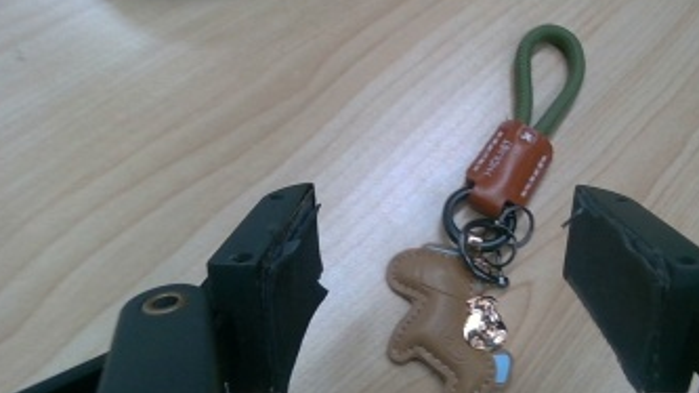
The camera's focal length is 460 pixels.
Say the brown leather tag at [513, 160] is blown leftward. Does it drift toward the middle or the edge of the image?
Answer:
The middle.
For the brown leather tag at [513, 160] to come early in a sideways sweep across the picture, which side should the sweep start on, right or left?
Answer:
Right.
